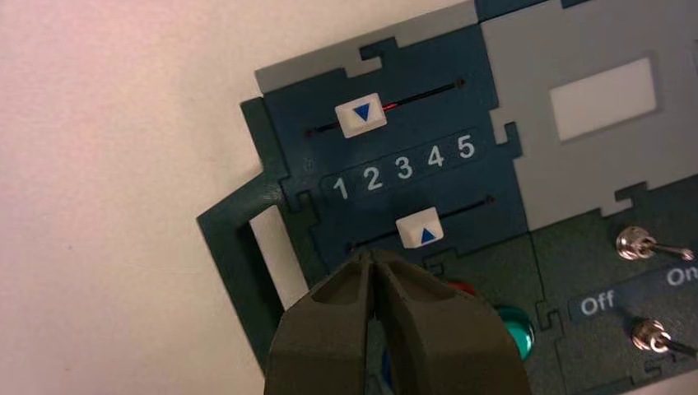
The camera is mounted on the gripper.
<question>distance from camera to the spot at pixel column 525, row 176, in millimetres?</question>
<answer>Estimated at 168 mm.</answer>
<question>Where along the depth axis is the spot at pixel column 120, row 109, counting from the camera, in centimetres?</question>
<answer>It's roughly 23.4 cm from the lens.</answer>
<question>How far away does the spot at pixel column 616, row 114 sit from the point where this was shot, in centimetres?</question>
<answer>It's about 16.6 cm away.</answer>
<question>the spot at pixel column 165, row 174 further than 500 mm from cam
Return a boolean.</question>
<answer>False</answer>
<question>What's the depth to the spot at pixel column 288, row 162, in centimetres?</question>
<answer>Depth: 15.9 cm.</answer>
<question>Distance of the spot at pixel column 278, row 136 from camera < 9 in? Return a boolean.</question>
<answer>True</answer>
